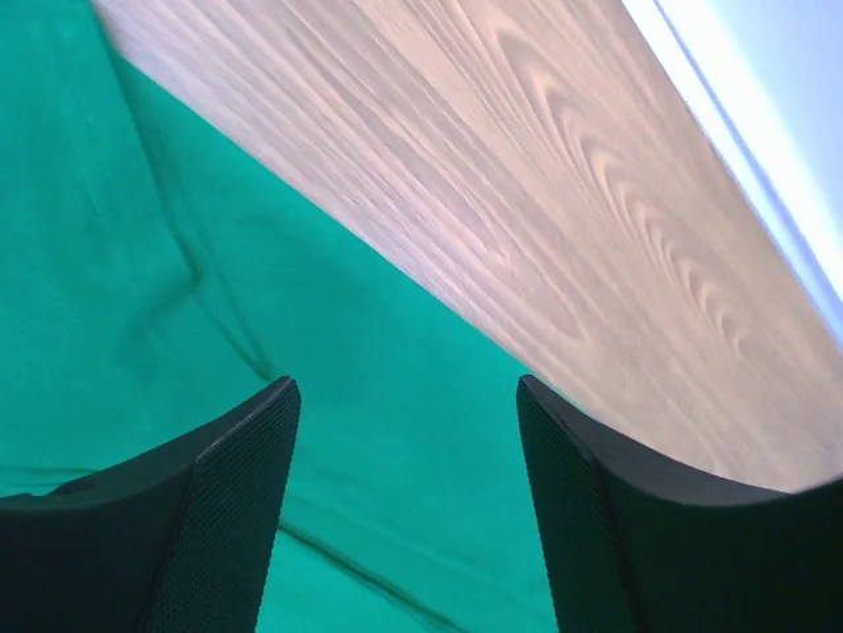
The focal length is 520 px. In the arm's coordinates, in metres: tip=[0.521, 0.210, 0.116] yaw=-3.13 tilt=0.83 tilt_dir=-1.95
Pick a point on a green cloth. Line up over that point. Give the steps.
Green cloth: pixel (171, 280)
Going straight down, the gripper lands at: (335, 341)
Offset right in the image ≈ -0.065 m
Offset up in the image ≈ 0.029 m
Image right, in the arm's axes = (cos(yaw), sin(yaw)) = (cos(-3.13), sin(-3.13)) = (-1.000, -0.012)
Image up, in the arm's axes = (-sin(yaw), cos(yaw)) = (0.012, -1.000)
Move = offset right × image right + offset up × image up = -0.065 × (-1.000, -0.012) + 0.029 × (0.012, -1.000) = (0.065, -0.028) m
Target = tip + move = (0.521, 0.210) + (0.065, -0.028) = (0.586, 0.182) m
Length of the move = √(0.065² + (-0.028)²) = 0.071 m
Lined up already (within 0.02 m)? 0.071 ≥ 0.02, so no
